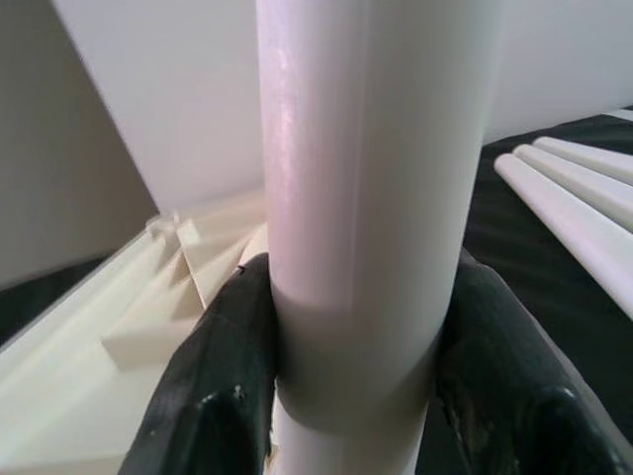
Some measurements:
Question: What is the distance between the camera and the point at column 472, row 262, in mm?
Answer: 74 millimeters

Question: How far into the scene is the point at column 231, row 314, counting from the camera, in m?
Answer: 0.064 meters

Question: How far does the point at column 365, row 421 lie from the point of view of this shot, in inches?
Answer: 2.9 inches

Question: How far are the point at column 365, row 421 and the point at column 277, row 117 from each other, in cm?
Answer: 5.5 centimeters

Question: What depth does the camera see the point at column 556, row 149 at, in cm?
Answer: 43.9 centimeters

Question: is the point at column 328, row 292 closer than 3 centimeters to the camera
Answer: no

